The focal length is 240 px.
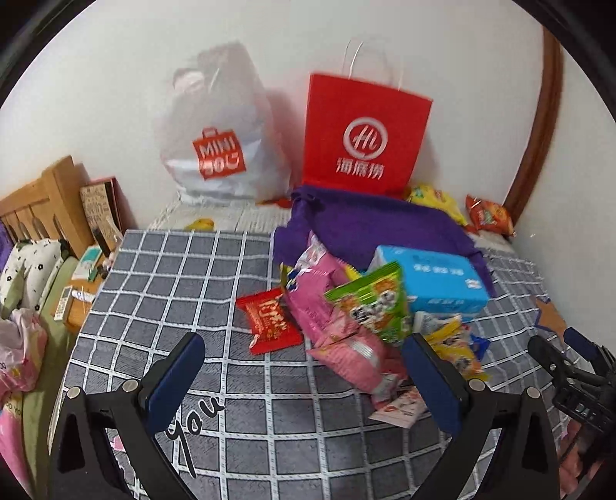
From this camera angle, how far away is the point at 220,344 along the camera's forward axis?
22.7 cm

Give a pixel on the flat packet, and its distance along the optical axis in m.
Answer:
(270, 321), 0.236 m

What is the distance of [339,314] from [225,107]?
1.158ft

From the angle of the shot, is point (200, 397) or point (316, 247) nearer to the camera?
point (200, 397)

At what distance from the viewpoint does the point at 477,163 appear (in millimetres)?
494

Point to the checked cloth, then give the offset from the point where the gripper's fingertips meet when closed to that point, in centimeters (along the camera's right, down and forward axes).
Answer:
[185, 276], offset (-16.0, -2.2, 16.1)

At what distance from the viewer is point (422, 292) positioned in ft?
0.78

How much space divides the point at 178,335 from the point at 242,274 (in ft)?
0.38

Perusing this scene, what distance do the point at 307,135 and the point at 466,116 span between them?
0.43 metres

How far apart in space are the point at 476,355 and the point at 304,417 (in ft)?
0.70

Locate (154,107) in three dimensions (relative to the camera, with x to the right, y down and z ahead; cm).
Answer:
(-26.9, -28.9, 28.8)

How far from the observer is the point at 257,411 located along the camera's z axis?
0.18m

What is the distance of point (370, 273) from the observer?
18.3 cm

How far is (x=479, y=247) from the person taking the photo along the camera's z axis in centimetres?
41.8

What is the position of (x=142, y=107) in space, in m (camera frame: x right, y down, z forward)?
(-0.405, -0.400, 0.384)

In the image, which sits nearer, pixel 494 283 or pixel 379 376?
pixel 379 376

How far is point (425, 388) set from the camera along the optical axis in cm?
7.9

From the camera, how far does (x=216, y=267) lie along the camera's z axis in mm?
310

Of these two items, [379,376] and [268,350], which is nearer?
[379,376]
